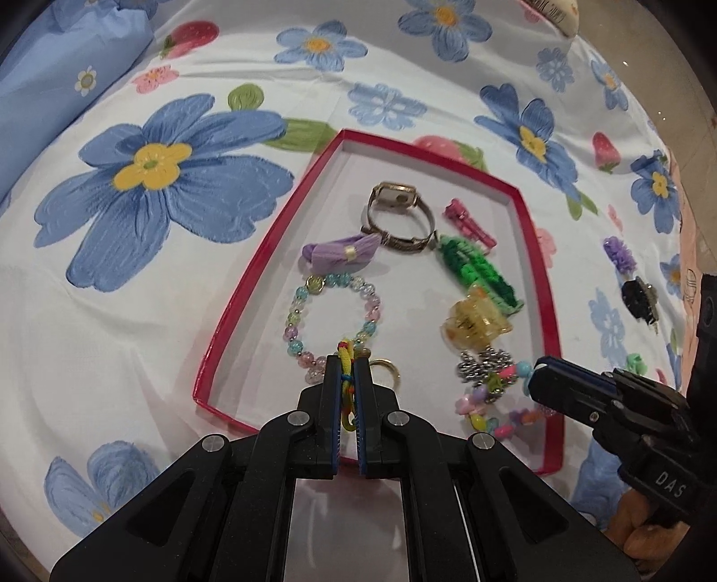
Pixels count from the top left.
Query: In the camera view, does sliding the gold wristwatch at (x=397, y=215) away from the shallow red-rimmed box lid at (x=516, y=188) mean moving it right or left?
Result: left
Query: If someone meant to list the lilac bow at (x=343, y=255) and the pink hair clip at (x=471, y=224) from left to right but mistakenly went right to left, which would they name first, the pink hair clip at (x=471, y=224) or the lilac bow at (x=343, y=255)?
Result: the pink hair clip
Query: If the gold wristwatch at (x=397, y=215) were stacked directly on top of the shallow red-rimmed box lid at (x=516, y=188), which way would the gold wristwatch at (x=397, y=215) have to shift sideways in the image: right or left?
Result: right
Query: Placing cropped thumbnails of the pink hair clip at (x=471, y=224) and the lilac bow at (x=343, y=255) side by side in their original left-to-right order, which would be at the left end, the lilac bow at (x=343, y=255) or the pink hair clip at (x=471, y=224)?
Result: the lilac bow
